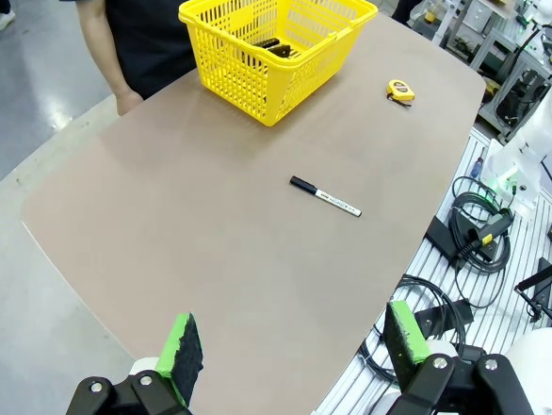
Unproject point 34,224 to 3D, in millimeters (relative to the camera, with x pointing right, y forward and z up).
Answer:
(-417, 487, -30)

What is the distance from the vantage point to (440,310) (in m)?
0.652

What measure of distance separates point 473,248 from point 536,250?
305 mm

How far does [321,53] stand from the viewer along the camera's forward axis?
0.545 meters

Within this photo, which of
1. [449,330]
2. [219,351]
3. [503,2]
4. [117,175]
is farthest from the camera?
[503,2]

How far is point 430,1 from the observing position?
217.6 centimetres

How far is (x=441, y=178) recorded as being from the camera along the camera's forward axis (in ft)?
2.185

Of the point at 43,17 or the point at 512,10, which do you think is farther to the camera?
the point at 43,17

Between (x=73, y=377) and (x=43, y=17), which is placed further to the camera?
(x=43, y=17)

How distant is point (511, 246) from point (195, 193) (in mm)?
829

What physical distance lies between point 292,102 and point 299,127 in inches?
2.16

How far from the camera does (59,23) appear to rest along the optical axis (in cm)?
223.9

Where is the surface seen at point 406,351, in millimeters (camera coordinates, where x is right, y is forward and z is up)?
(43, 100, -47)

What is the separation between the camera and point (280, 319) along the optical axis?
1.573ft

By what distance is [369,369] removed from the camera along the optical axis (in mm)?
586

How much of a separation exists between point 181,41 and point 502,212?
0.963m

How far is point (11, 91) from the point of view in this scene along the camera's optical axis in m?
1.777

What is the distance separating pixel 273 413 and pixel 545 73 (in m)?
2.271

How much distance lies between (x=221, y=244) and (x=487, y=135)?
93.29 inches

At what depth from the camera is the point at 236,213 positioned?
554mm

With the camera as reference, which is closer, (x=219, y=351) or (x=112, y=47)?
(x=219, y=351)

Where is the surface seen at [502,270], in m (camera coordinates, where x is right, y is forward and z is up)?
(0.593, 0.747, -0.163)

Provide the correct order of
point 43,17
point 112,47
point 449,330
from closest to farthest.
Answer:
point 449,330 → point 112,47 → point 43,17
